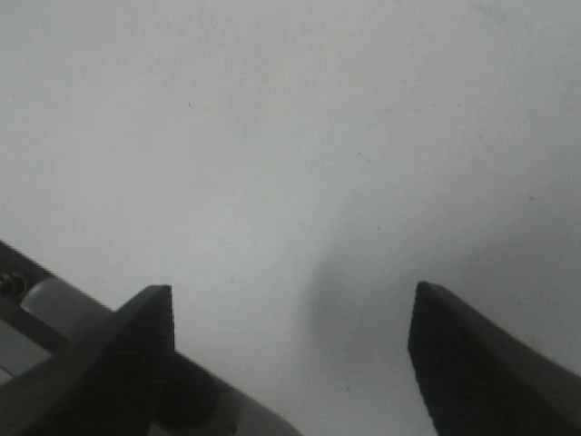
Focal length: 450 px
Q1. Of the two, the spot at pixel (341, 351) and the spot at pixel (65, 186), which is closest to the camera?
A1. spot at pixel (341, 351)

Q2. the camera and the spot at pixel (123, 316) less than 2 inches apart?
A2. No.

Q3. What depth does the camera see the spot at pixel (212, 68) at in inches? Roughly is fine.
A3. 10

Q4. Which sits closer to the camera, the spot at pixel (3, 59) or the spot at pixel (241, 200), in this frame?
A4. spot at pixel (241, 200)

